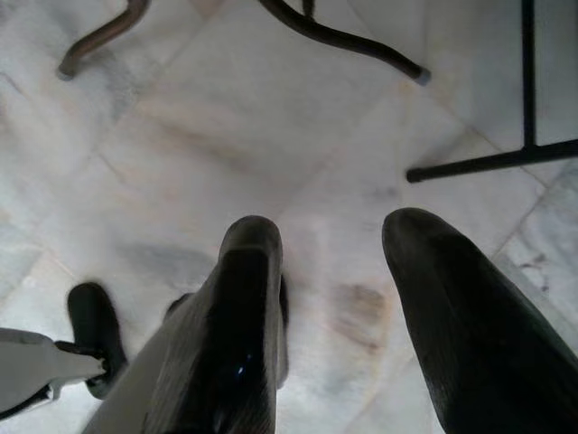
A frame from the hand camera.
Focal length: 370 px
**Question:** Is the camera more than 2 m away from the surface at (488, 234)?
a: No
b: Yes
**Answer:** a

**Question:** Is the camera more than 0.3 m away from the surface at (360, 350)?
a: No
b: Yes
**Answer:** b

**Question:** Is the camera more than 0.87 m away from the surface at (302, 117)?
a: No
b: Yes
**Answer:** a

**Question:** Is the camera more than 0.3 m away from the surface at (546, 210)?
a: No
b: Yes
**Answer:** b

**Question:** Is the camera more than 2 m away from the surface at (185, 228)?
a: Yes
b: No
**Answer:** b

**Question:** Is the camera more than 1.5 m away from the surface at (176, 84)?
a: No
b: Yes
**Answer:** a

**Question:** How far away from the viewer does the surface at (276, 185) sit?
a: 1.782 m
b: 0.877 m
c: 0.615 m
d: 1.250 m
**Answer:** c

